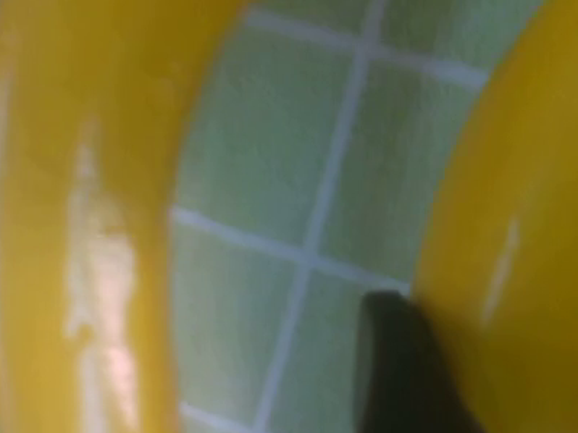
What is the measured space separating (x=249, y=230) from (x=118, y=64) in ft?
0.149

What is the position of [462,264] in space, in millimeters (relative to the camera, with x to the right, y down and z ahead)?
(21, 6, 109)

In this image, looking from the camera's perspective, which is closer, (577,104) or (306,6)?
(577,104)

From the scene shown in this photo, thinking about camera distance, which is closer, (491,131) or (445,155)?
(491,131)

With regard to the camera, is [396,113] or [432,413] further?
[396,113]

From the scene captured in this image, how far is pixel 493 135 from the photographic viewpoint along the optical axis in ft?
0.356

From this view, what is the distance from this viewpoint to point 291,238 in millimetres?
163

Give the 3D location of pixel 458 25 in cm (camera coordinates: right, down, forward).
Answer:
(2.8, -3.2, 14.6)

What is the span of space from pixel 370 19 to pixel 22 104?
0.060 meters

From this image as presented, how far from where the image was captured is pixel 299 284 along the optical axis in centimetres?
16.6

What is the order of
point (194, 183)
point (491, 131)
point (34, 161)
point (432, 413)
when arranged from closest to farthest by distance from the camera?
point (432, 413) → point (491, 131) → point (34, 161) → point (194, 183)

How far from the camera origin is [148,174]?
0.145 metres

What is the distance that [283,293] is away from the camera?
0.167 meters

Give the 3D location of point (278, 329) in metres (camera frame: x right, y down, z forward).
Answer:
(-0.002, 0.022, 0.169)

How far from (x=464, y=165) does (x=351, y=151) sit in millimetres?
46

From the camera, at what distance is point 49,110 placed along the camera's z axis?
0.134 meters

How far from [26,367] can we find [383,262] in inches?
2.60

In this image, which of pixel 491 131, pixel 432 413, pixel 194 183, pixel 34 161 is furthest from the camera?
pixel 194 183

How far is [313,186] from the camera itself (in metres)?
0.160

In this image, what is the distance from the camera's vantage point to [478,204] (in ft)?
0.356

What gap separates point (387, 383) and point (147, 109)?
6.6 cm

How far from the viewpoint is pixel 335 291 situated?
0.165 metres
